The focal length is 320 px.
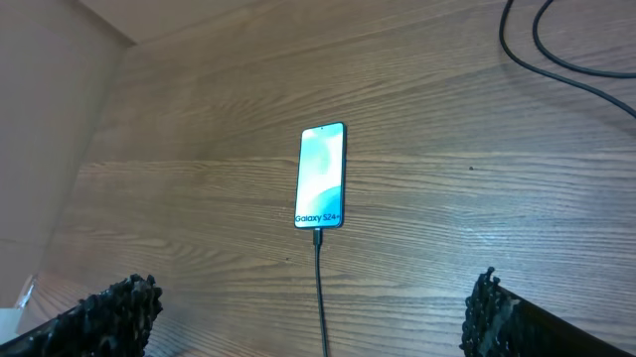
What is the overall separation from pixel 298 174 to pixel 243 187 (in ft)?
0.36

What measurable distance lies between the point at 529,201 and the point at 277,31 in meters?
0.54

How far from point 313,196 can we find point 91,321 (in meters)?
0.40

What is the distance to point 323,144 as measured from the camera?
48.7 centimetres

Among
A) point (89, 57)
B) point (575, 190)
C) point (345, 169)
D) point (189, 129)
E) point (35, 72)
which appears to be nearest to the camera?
point (575, 190)

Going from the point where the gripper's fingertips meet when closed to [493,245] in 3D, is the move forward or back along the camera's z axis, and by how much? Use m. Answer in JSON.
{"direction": "forward", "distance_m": 0.249}

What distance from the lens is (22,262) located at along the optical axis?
813 millimetres

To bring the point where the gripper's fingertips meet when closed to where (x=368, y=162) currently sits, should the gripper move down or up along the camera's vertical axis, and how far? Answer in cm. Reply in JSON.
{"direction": "up", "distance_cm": 5.6}

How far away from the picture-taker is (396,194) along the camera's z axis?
41.4cm

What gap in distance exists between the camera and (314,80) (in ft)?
1.80

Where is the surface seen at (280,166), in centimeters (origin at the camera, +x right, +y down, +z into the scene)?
(-5.6, -1.8, 52.4)

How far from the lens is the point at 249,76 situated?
2.102 feet

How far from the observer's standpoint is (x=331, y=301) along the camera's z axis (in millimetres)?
411

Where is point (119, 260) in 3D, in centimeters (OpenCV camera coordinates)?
(-40.6, 17.3, 66.5)

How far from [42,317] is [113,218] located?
0.30m

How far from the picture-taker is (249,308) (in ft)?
1.53

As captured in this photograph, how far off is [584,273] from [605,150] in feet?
0.41

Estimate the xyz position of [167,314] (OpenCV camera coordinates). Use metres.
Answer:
(-0.253, 0.236, 0.548)

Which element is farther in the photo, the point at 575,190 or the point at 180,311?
the point at 180,311

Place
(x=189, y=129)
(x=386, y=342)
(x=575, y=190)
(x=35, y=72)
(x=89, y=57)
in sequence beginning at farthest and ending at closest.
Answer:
1. (x=89, y=57)
2. (x=35, y=72)
3. (x=189, y=129)
4. (x=386, y=342)
5. (x=575, y=190)

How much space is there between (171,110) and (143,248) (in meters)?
0.32

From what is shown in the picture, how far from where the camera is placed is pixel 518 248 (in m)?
0.33

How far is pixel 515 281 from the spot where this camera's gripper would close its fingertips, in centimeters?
31.4

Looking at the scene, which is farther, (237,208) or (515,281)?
(237,208)

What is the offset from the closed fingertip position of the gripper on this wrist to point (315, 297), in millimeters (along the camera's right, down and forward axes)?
(1, 124, 328)

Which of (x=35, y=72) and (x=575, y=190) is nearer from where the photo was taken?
(x=575, y=190)

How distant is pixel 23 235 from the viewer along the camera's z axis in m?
0.81
